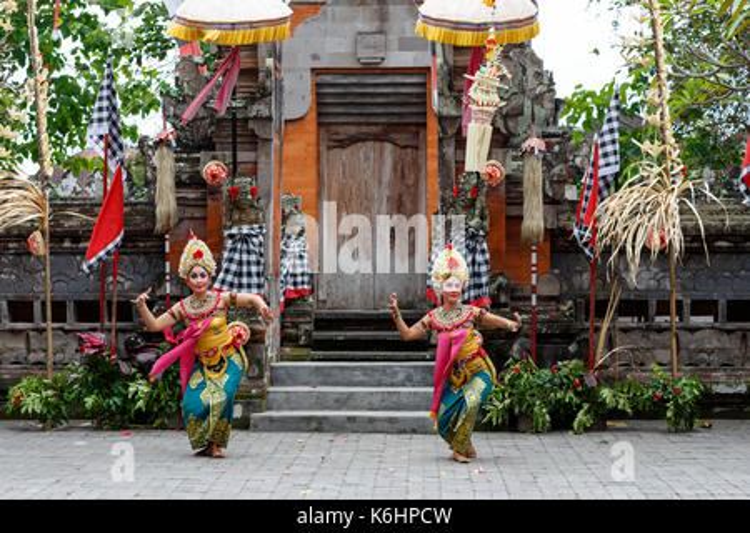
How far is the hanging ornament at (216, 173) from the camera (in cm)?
1137.5
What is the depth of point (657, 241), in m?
10.44
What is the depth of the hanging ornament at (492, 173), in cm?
1171.9
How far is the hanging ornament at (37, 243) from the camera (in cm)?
1098.4
